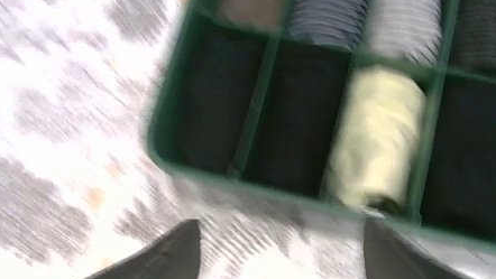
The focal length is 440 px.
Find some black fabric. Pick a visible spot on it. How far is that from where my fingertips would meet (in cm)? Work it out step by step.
Where the fingertips would meet: at (281, 229), depth ~ 14.9 cm
Black fabric: at (226, 61), depth ~ 31.3 cm
Ahead = object depth - fingertip depth = 31.3 - 14.9 = 16.4 cm
Right of the fingertips ~ -4.1 cm
Down from the fingertips ~ -9.9 cm
Distance = sqrt(ahead**2 + right**2 + down**2) = sqrt(16.4**2 + (-4.1)**2 + (-9.9)**2) = 19.6 cm
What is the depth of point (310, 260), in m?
0.35
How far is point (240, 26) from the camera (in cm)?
31.8
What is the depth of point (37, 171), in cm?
37.2
